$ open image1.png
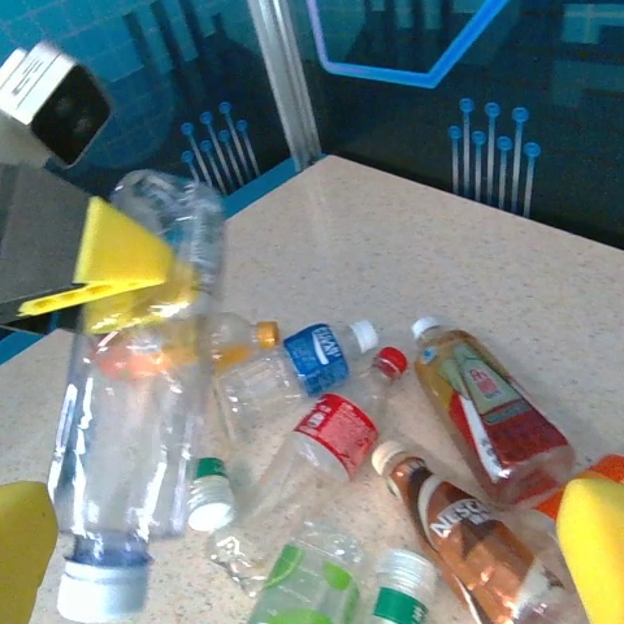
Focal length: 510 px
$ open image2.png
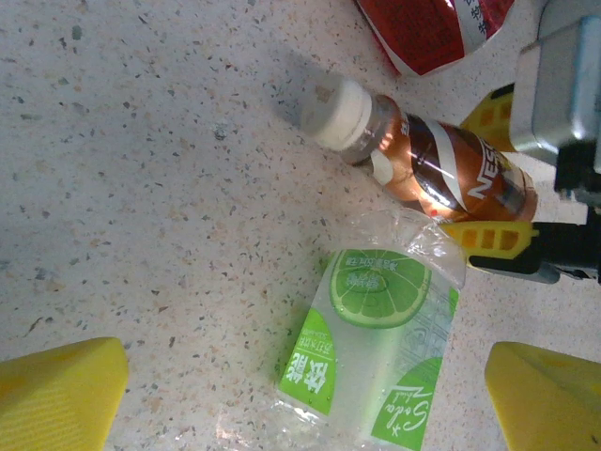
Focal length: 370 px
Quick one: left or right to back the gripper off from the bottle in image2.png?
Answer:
left
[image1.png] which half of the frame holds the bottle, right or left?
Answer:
right
